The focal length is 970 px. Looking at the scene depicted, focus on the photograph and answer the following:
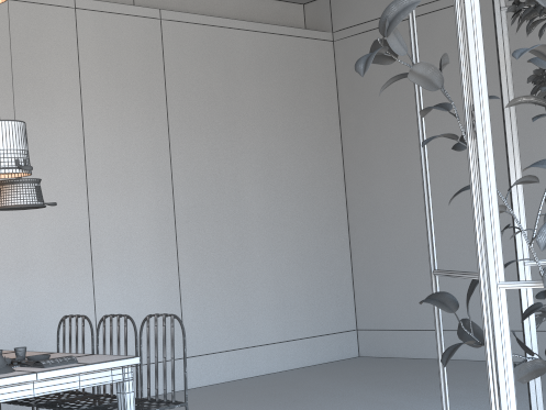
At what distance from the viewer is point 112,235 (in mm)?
9370

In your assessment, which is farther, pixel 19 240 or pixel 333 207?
pixel 333 207

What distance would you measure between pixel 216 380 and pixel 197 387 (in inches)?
10.1

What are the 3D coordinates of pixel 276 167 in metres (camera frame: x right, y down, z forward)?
(0.04, -0.42, 10.87)

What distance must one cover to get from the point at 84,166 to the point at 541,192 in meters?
4.46

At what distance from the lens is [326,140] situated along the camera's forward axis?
11.4 metres

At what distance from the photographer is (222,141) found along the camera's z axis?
1038cm

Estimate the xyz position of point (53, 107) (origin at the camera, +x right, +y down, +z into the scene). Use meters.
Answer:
(-2.04, -0.91, 9.07)

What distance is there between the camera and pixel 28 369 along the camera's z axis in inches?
198

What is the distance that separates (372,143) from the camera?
11.2 meters

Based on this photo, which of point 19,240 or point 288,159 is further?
point 288,159

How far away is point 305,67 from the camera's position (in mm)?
11319

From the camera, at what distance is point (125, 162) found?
31.3 ft

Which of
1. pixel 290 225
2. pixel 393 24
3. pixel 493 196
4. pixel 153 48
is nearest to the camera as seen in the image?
pixel 493 196

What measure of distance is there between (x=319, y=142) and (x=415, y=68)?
8096mm

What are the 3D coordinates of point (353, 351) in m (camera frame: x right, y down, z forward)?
(0.94, 1.71, 11.42)

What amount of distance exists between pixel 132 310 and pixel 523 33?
4.74 metres

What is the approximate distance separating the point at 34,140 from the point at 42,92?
0.45m

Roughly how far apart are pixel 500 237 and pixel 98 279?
665 centimetres

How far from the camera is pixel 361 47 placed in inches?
446

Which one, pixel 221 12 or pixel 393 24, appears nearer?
pixel 393 24

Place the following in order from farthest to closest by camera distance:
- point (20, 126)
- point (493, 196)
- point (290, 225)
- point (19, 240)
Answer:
point (290, 225), point (19, 240), point (20, 126), point (493, 196)

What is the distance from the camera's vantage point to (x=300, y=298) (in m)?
10.9
